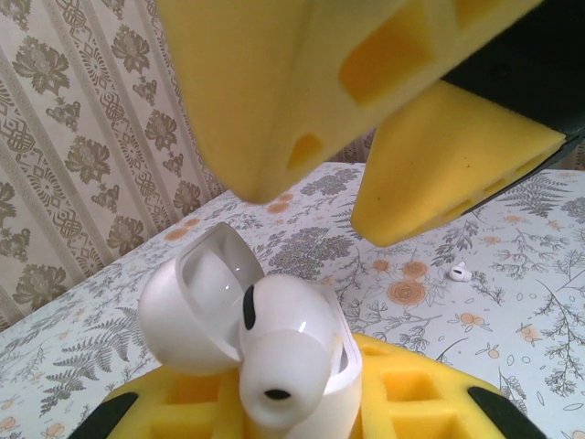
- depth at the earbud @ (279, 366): 4 cm.
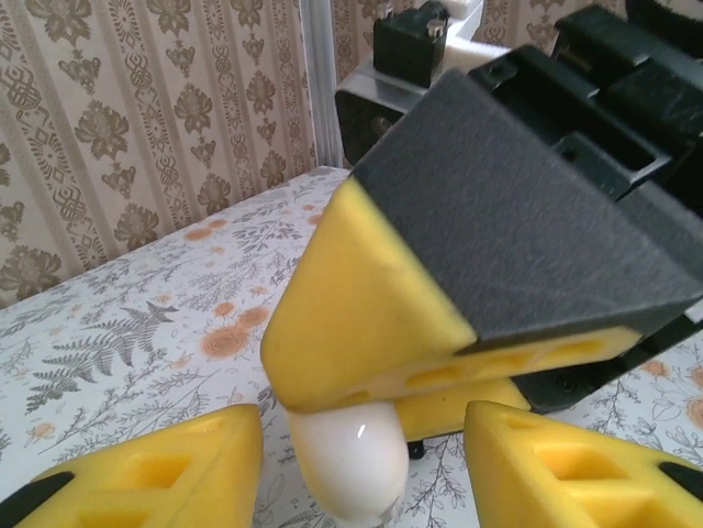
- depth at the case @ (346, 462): 8 cm.
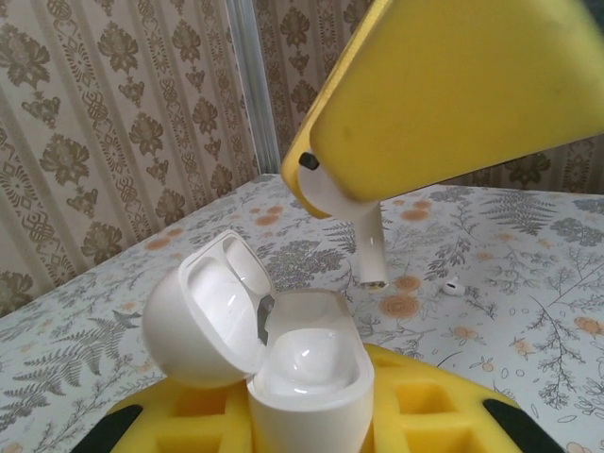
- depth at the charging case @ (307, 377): 6 cm.
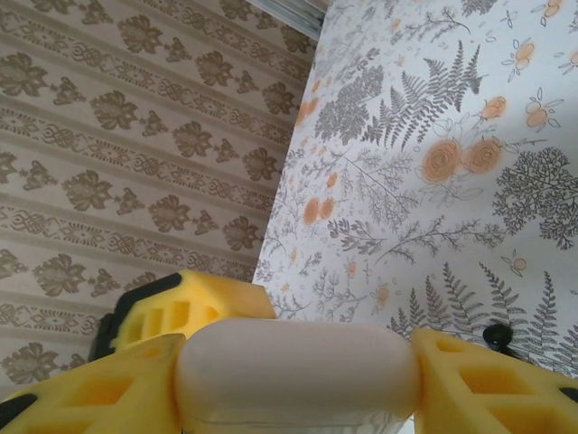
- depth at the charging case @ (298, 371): 7 cm.
